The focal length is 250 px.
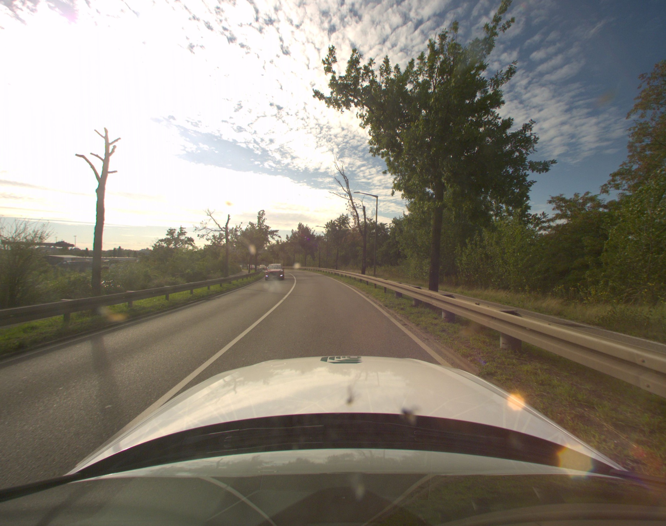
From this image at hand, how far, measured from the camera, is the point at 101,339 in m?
5.42

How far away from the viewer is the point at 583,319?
20.8 feet

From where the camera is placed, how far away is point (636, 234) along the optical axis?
927 centimetres

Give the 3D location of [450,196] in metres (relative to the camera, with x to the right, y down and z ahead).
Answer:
(3.12, -1.76, 6.87)

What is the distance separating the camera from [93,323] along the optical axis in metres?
6.23

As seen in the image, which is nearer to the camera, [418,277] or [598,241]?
[598,241]

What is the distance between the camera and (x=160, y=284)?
1568 cm

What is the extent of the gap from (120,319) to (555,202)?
21030 millimetres

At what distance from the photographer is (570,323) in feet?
19.6

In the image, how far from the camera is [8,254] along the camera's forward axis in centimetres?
792

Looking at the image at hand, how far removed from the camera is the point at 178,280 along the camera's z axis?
58.3 ft

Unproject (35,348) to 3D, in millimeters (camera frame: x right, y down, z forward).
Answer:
(-5732, 1629, 4720)

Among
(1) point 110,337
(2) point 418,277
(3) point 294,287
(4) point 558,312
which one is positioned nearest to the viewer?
(1) point 110,337

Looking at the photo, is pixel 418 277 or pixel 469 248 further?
pixel 418 277

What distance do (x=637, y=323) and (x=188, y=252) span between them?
1110 inches

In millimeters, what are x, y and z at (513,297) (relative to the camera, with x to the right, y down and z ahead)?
(7177, 1467, 10175)

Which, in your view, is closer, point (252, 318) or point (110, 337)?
point (110, 337)

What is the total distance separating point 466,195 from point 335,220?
82.5 ft

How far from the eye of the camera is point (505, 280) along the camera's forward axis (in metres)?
13.6

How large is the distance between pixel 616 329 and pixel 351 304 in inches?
264

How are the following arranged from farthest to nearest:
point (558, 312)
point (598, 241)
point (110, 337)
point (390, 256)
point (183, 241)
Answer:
point (390, 256) → point (183, 241) → point (598, 241) → point (558, 312) → point (110, 337)

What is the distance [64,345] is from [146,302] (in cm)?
523

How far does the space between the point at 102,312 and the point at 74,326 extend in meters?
1.44
